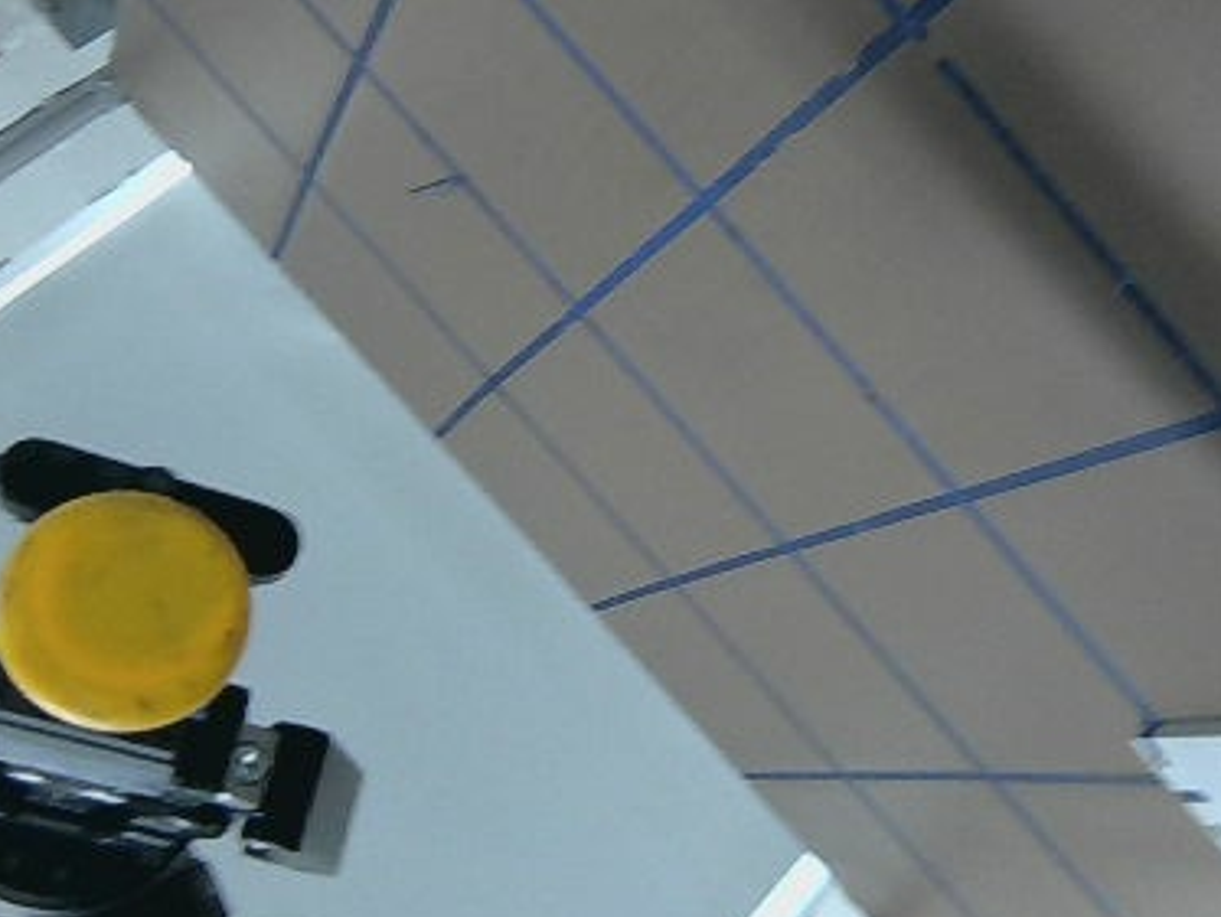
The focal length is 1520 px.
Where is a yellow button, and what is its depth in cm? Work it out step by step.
Position in the image: (125, 592)
Opposite edges: (120, 494), (120, 729)
Size in pixels = 729 - 494 = 235 px
Physical size ≈ 3.7 cm
Distance from the camera = focal length × physical size / size in pixels = 1520 × 3.7 / 235 = 23.9 cm
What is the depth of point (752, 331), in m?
0.97
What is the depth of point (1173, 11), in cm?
59.0
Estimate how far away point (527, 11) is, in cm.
90.7
